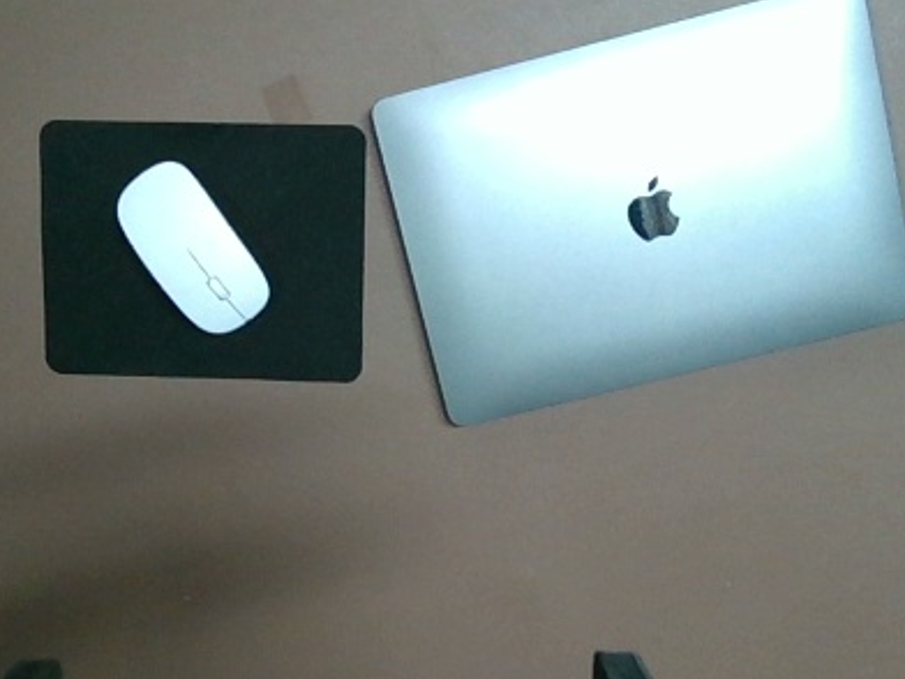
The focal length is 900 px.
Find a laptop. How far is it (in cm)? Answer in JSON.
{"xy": [663, 202], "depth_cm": 54.8}
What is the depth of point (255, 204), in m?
0.563
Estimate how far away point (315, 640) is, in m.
0.603
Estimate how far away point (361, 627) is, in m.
0.600
